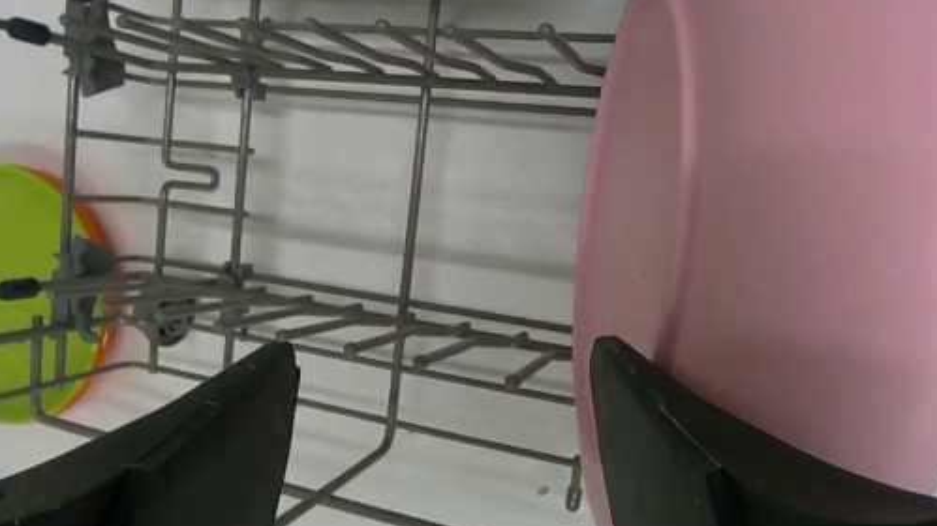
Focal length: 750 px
**Question:** In which direction and by how much should the end effector translate sideways to align with the pink plate at (x=804, y=141)?
**Answer:** Right by 0.054 m

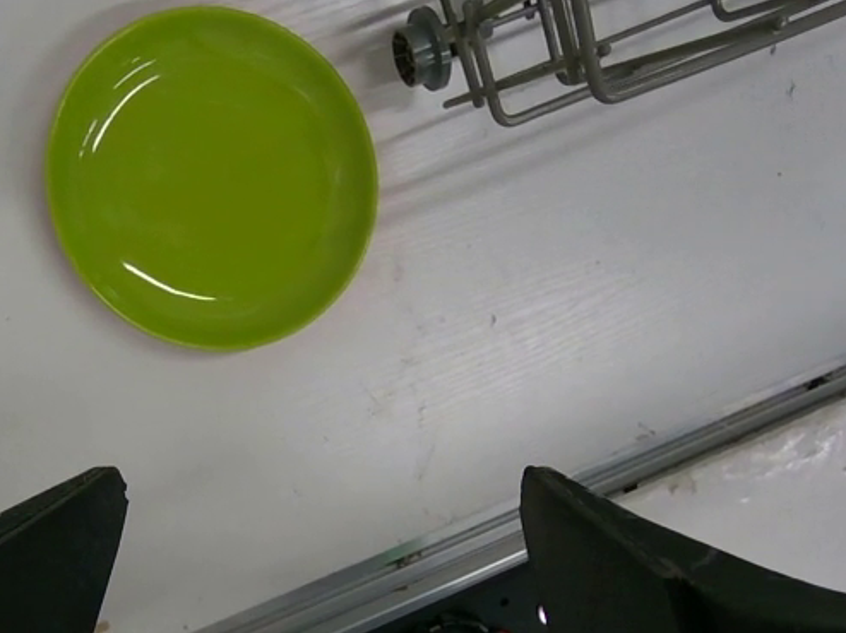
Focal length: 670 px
**Question:** In which direction and by how much should the end effector translate sideways to align with the lime-green plate at (x=214, y=171)?
**Answer:** Left by 0.055 m

